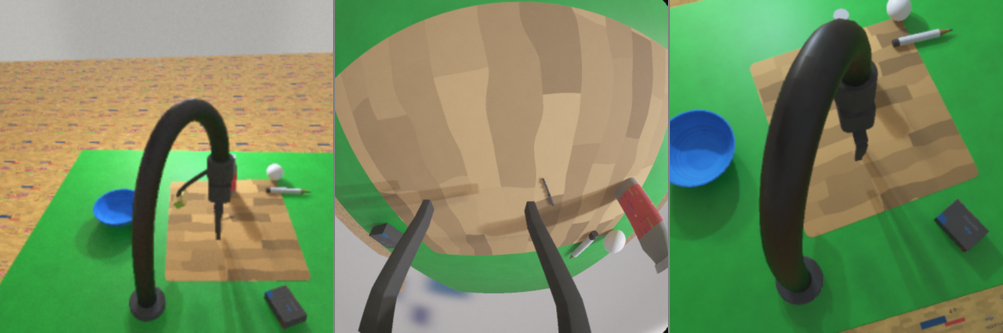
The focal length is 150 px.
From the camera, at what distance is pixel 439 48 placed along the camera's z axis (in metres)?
0.078

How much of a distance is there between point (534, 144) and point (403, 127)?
12.1 cm

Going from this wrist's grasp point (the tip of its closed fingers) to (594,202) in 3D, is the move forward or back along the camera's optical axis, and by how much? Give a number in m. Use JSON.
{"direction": "forward", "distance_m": 0.067}

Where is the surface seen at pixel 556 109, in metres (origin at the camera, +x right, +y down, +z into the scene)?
(0.045, -0.047, 0.111)

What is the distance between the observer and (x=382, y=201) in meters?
0.175

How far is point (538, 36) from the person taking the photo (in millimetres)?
76

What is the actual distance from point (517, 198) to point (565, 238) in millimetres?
173

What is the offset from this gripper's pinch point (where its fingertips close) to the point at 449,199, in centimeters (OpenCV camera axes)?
(-4.3, 0.5, 4.5)

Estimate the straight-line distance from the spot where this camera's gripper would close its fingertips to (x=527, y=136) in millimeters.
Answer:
74

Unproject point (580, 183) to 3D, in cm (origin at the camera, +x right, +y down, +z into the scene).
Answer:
(9.6, 2.0, 16.4)

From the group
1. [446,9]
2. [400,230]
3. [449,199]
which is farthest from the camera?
[400,230]

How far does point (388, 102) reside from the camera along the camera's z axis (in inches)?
3.78

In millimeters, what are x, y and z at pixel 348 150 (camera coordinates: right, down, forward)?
(-196, -21, 119)

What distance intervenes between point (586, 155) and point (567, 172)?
0.028m

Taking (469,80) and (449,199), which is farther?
(449,199)

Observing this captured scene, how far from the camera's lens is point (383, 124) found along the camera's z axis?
4.22 inches

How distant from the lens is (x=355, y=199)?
0.177 meters

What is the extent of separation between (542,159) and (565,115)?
0.154 ft

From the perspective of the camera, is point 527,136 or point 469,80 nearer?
point 469,80

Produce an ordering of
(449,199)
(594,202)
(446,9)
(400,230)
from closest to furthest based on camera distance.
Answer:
(446,9) → (449,199) → (594,202) → (400,230)

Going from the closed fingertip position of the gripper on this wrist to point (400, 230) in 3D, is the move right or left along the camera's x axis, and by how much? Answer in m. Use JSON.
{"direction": "left", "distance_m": 0.179}

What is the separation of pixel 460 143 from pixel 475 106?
36mm

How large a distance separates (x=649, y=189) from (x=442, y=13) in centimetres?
39.9

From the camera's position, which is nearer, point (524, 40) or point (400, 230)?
point (524, 40)

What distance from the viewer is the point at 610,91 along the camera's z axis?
9.9 cm

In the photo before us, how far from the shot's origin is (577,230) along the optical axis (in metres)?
0.240

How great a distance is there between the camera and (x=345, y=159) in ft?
0.413
